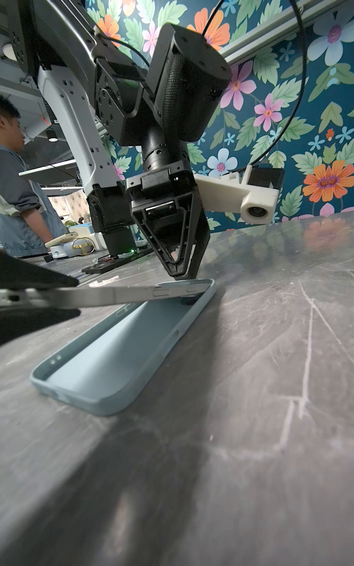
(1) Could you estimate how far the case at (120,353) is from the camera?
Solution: 139 mm
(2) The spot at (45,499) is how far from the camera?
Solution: 71 mm
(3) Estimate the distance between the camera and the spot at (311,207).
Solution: 562 mm
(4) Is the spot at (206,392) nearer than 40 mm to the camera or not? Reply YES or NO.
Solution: NO
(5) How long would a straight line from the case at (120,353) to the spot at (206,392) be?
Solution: 67 mm
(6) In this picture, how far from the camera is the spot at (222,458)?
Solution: 70 mm
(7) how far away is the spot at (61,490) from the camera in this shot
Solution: 72 mm
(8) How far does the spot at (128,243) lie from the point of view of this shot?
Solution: 463 mm
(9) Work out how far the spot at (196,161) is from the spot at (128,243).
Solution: 406 mm
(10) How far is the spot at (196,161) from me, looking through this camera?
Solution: 650 mm
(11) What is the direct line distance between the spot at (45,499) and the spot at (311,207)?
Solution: 705 mm
